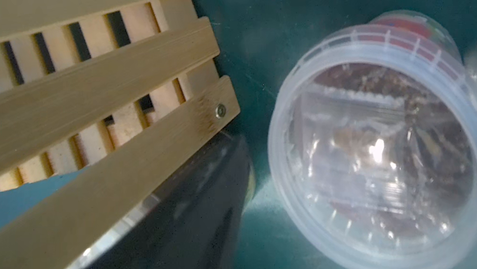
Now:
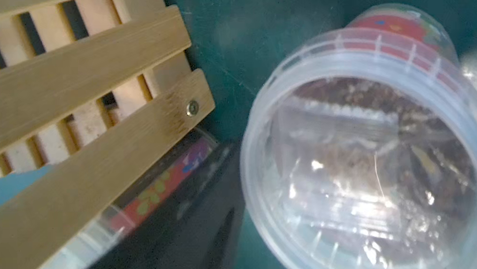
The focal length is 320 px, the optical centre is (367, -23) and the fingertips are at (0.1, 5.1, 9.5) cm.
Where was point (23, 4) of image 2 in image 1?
[78, 14]
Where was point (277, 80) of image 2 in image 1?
[300, 69]
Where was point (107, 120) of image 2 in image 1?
[143, 122]
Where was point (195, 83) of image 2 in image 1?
[222, 88]
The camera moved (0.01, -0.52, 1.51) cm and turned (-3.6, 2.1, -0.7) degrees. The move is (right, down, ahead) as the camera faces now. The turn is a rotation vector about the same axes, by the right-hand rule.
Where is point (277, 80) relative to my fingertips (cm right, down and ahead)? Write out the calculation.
Match in image 1: (300, 69)
Lens distortion: small
With the camera's turn undone = (300, 69) rotated by (3.6, -2.1, 0.7) degrees = (288, 47)
Parallax in y = 47 - 80 = -33 px
Pixels from centre = 47 - (-23) = 70 px
Depth = (focal length × move down - pixels from centre × move ahead) / parallax = (320 × (-0.52) - 70 × 1.51) / (-33) = (-166.4 - 105.7) / (-33) = -272.1 / (-33) = 8.2 cm
Right of the camera ≈ -2.3 cm
Down from the camera ≈ 2.5 cm
From the fingertips = (right, down, depth) - fingertips = (-2.3, 2.5, 8.2) - (0.1, 5.1, 9.5) = (-2.4, -2.6, -1.3) cm
Between the fingers? no
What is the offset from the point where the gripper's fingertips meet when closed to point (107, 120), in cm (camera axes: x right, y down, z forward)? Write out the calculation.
Match in image 1: (143, 122)
Lens distortion: small
With the camera's turn undone = (143, 122) rotated by (3.6, -2.1, 0.7) degrees = (130, 99)
Parallax in x = 130 - 107 = 23 px
Pixels from centre = 130 - 367 = -237 px
Depth = (focal length × move right - pixels from centre × move ahead) / parallax = (320 × 0.01 - (-237) × 1.51) / 23 = (3.2 - (-357.87)) / 23 = 361.07 / 23 = 15.7 cm
Right of the camera ≈ -12.8 cm
Down from the camera ≈ 6.6 cm
From the fingertips = (right, down, depth) - fingertips = (-12.8, 6.6, 15.7) - (0.1, 5.1, 9.5) = (-12.9, 1.5, 6.2) cm
Between the fingers? no
